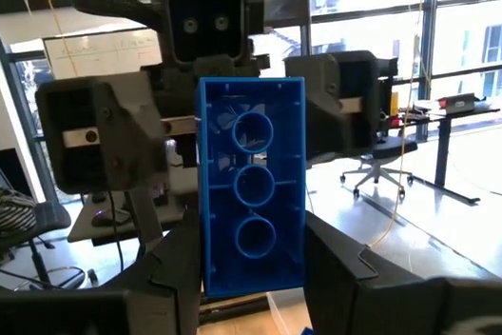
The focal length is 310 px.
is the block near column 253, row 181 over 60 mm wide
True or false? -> false
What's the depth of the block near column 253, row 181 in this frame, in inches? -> It's 3.7 in away.
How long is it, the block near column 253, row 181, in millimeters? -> I make the block near column 253, row 181 about 62 mm.
